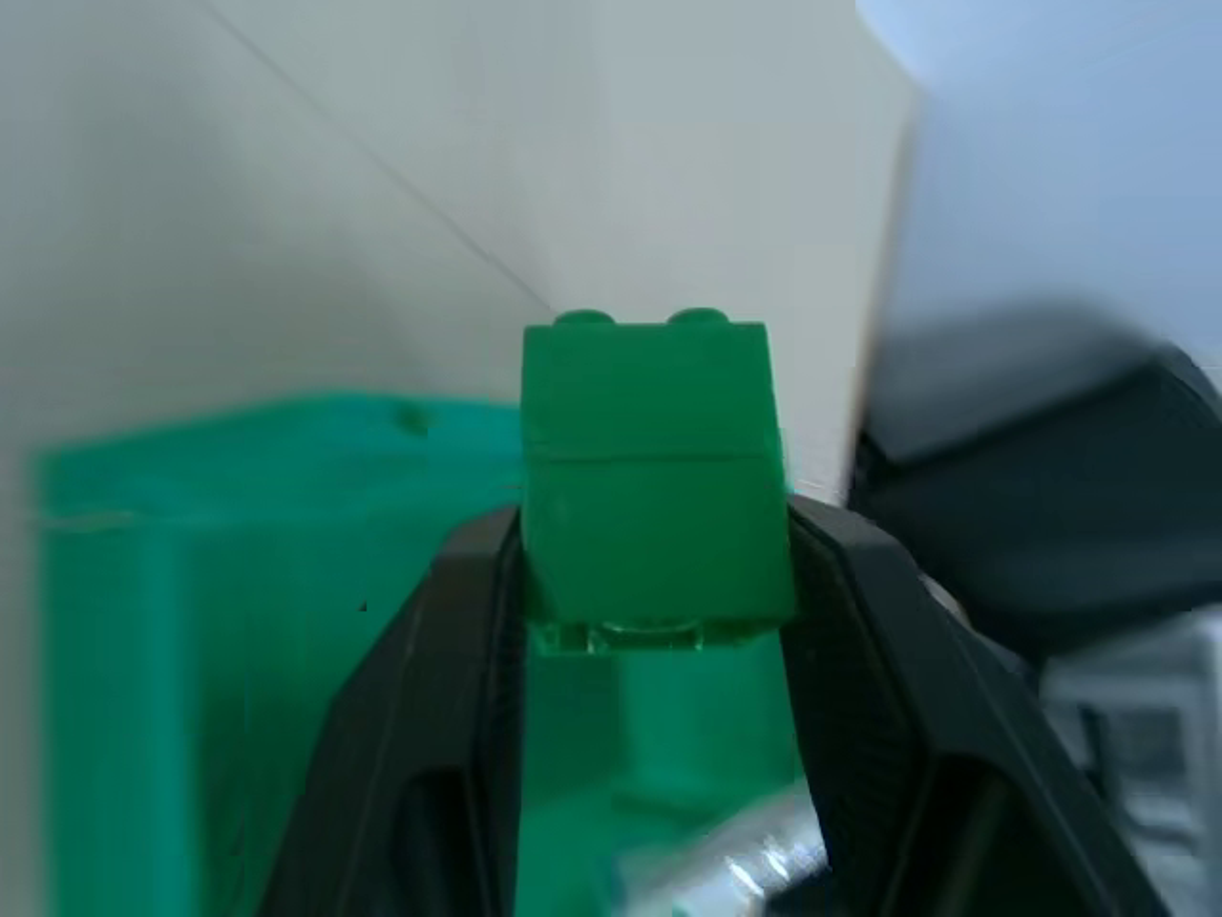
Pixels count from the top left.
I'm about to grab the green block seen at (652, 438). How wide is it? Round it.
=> 3 cm
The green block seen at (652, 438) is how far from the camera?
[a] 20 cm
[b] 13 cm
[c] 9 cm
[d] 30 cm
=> c
